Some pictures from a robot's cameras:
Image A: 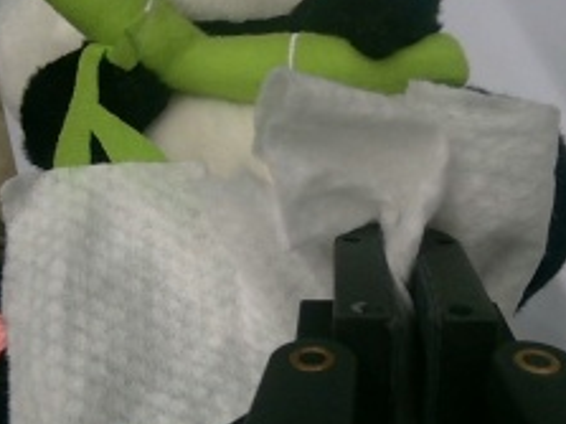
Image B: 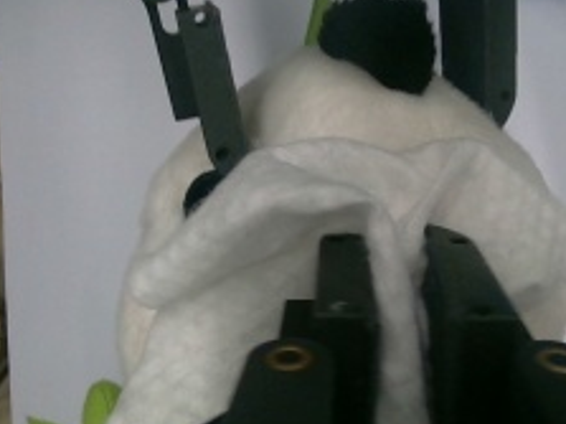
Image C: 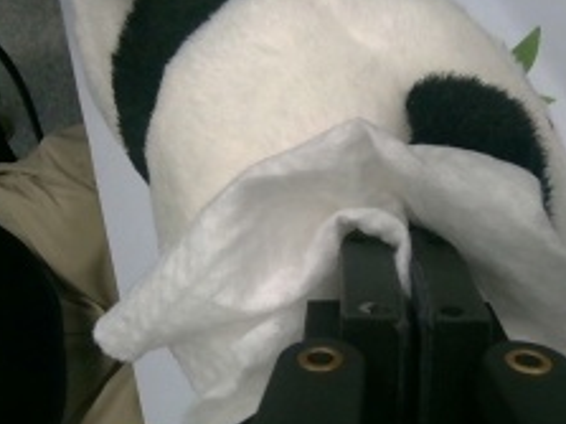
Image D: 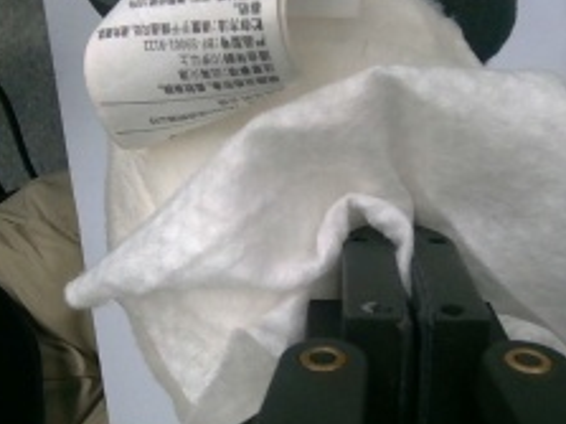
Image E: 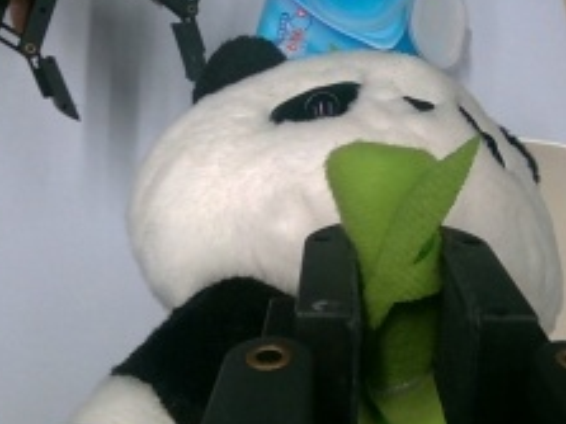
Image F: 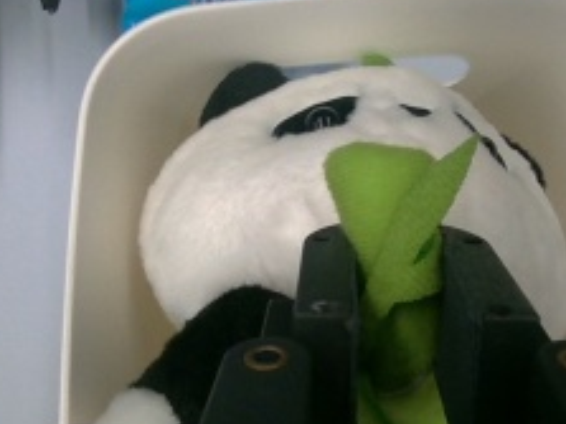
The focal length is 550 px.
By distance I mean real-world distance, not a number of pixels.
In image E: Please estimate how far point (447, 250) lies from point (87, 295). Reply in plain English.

The segment joining point (447, 250) and point (87, 295) has a length of 35 centimetres.

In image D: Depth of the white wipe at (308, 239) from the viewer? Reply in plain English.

Relative to the camera, the white wipe at (308, 239) sits at a depth of 11 centimetres.

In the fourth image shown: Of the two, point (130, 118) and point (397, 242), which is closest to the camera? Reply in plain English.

When point (130, 118) and point (397, 242) are compared by distance to the camera, the closer is point (397, 242).

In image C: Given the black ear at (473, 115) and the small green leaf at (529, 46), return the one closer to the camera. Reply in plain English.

Looking at the black ear at (473, 115) and the small green leaf at (529, 46), what sits nearer the lens is the black ear.

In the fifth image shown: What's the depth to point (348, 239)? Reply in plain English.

Point (348, 239) is at a depth of 10 centimetres.

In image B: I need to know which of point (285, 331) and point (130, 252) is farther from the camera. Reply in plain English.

Checking point (285, 331) against point (130, 252), the farther from the camera turns out to be point (130, 252).

